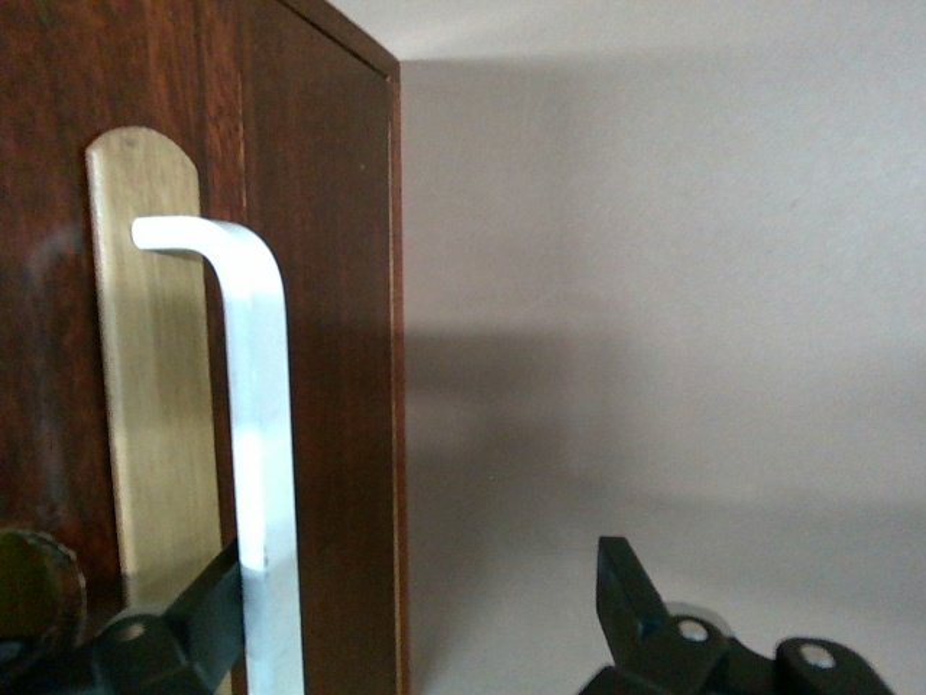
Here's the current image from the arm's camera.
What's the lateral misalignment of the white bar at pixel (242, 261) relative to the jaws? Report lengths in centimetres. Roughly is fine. 4 cm to the left to line up with the white bar at pixel (242, 261).
